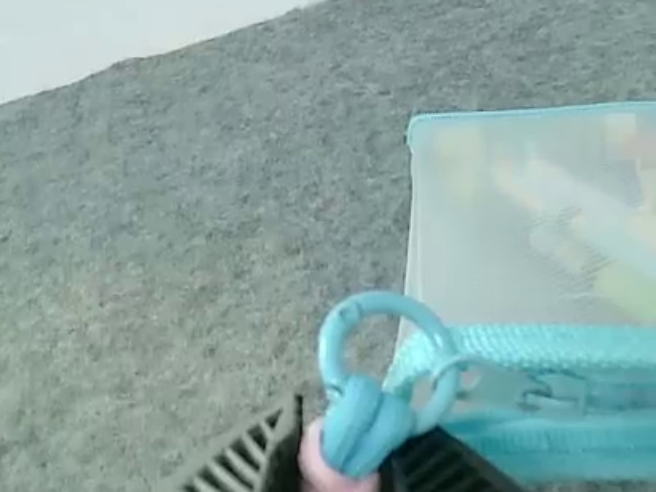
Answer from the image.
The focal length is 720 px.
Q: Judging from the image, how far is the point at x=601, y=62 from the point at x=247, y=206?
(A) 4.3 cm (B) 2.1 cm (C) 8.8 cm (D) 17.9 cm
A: D
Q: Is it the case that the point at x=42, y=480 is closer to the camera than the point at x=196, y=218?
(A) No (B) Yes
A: B
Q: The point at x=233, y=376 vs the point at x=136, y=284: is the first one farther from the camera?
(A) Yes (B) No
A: B
